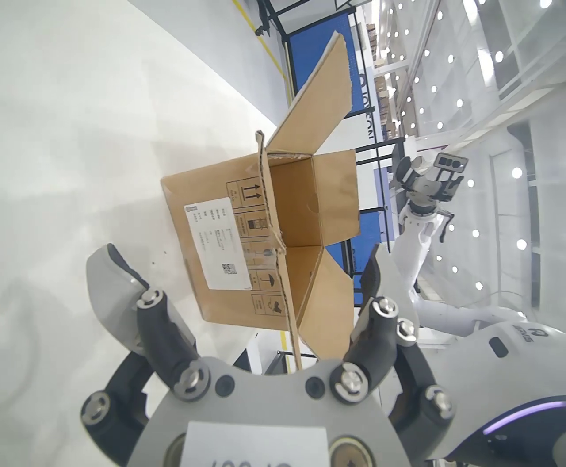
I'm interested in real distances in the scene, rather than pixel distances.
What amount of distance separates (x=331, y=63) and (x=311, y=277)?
1.039 ft

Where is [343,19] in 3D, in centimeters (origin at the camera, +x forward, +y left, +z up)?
(274.6, -102.4, 304.7)

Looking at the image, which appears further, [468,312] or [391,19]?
[391,19]

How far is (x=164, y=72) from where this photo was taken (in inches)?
12.07

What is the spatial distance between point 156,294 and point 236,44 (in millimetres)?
2535

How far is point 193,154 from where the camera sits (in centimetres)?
35.1

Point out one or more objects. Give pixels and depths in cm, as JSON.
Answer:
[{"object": "cardboard box", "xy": [309, 199], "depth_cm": 52.9}]

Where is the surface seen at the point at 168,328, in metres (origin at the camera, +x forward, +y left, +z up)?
(0.071, 0.035, -0.031)

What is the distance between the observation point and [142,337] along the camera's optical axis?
68 millimetres

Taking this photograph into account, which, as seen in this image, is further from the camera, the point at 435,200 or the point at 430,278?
the point at 430,278

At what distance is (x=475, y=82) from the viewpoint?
348.6 cm

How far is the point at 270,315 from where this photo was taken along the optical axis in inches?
11.35

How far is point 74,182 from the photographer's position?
0.643ft

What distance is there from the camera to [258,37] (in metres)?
2.324

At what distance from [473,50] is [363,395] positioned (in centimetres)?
577.8

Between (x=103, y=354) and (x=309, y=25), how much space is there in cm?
431.3

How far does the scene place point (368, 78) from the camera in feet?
9.468
